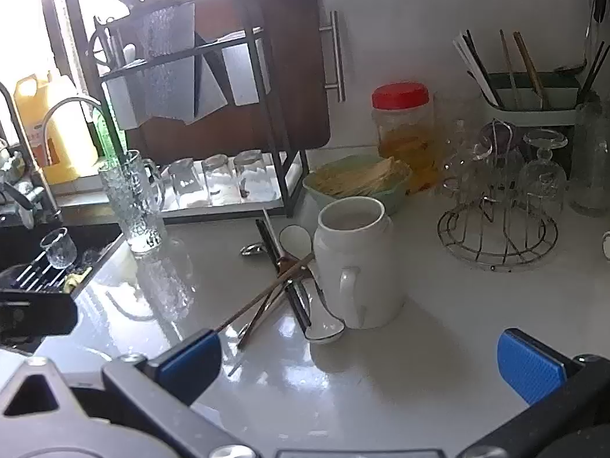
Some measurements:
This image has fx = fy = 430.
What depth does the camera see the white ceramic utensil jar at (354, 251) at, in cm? About 42.1 cm.
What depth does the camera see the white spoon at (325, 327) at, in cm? About 46.7 cm.
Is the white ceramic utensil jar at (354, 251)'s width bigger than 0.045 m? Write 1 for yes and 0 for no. 1
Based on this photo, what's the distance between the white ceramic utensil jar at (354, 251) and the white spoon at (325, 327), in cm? That's roughly 10.4 cm.
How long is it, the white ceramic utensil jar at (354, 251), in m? Around 0.143 m, longest side.
